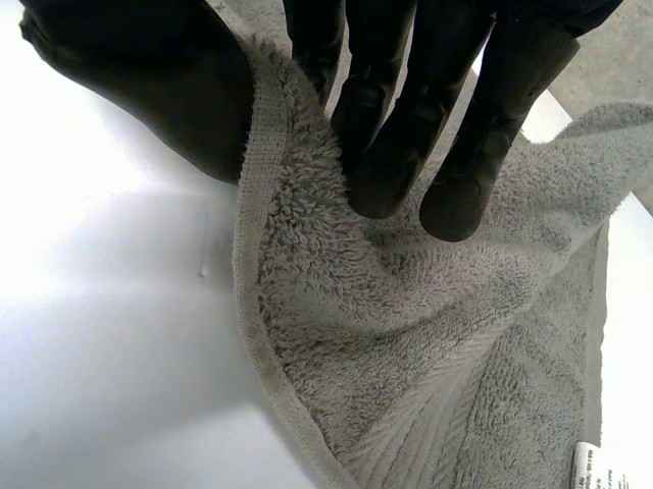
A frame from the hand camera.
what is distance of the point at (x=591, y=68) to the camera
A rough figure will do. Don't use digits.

Twenty-three inches.

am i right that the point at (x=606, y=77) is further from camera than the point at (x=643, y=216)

Yes.

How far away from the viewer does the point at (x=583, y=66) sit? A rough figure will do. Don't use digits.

Twenty-four inches.

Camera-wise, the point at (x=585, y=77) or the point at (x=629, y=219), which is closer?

The point at (x=629, y=219).

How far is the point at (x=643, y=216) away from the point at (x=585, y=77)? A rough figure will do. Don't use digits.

Nine inches.

